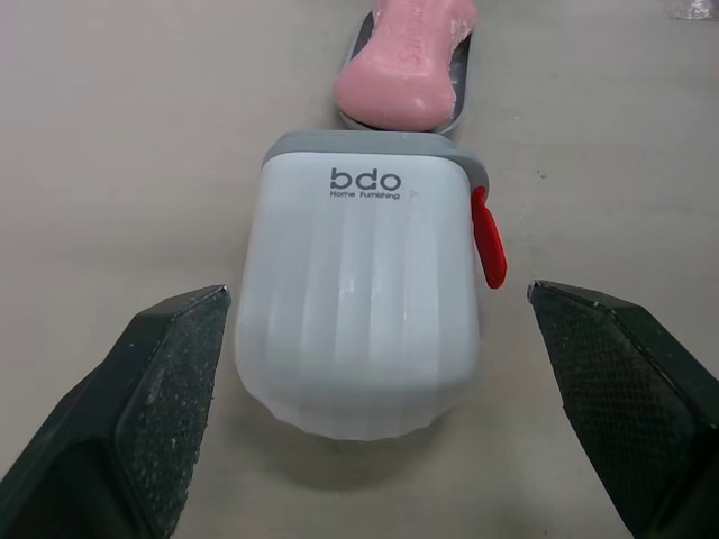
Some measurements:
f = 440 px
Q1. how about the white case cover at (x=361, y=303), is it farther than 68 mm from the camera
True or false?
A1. true

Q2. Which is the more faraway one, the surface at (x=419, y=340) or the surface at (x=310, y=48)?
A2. surface at (x=310, y=48)

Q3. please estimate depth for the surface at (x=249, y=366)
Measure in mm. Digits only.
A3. 100

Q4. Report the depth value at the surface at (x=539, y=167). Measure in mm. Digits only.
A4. 172

